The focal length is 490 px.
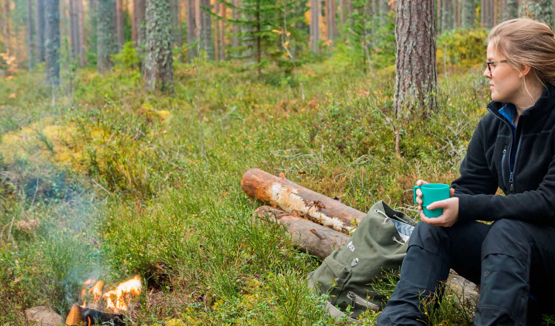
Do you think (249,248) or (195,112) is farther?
(195,112)

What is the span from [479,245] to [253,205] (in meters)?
2.64

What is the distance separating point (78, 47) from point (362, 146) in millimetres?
34048

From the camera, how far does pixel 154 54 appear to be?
11.0 metres

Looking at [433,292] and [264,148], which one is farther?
[264,148]

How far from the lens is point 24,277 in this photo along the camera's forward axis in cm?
398

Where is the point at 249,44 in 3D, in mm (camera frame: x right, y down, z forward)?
(-658, -2857, 11862)

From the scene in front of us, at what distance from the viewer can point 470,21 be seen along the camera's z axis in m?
16.9

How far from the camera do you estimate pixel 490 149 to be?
9.14ft

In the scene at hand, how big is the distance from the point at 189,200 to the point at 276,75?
285 inches

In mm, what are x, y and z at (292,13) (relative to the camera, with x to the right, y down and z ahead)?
(406, -3937, 12868)

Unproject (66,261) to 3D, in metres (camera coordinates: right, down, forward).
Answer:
(-1.74, 0.81, 4.19)

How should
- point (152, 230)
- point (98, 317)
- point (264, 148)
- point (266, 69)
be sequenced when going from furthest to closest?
1. point (266, 69)
2. point (264, 148)
3. point (152, 230)
4. point (98, 317)

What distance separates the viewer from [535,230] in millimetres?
2302

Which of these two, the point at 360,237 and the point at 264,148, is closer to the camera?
the point at 360,237

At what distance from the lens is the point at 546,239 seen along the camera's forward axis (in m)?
2.29

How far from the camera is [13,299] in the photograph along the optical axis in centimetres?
371

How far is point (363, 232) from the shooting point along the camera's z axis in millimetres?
3270

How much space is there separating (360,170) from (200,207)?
1.69 meters

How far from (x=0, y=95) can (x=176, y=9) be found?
12.2 metres

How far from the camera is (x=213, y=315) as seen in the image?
3.02 metres

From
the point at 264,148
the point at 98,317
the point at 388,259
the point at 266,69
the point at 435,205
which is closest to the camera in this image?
the point at 435,205

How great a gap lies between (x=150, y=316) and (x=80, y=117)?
5.33m
